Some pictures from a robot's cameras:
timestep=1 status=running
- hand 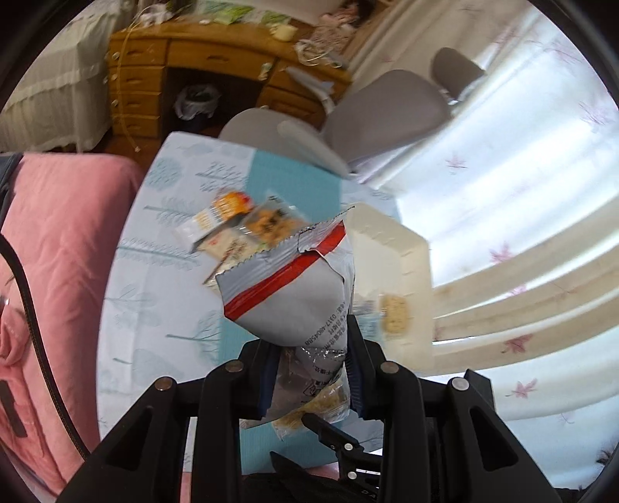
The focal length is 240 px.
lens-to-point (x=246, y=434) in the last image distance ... 30 centimeters
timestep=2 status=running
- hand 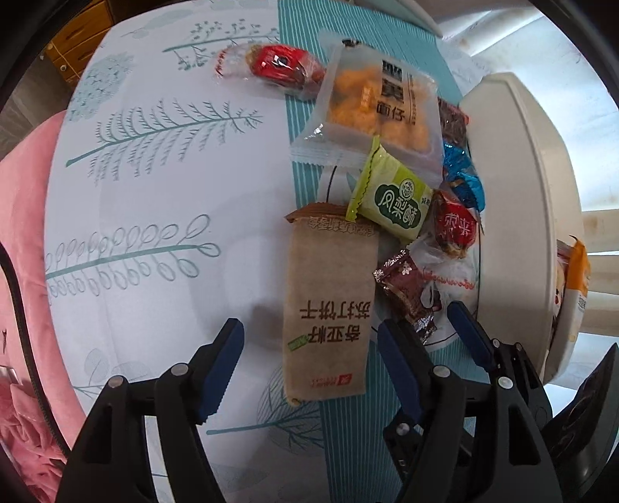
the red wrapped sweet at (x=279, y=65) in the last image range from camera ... 14 centimeters
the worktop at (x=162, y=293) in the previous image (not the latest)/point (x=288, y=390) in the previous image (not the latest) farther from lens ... the worktop at (x=162, y=293) in the previous image (not the latest)
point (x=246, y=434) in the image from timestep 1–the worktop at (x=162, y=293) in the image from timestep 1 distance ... 26 centimeters
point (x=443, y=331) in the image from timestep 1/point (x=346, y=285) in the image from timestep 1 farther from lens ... point (x=443, y=331) in the image from timestep 1
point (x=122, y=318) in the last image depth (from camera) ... 11 centimeters
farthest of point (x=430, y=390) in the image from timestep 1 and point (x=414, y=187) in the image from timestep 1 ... point (x=414, y=187) in the image from timestep 1
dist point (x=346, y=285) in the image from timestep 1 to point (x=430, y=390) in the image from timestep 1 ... 6 centimeters
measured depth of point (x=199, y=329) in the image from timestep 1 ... 34 centimeters
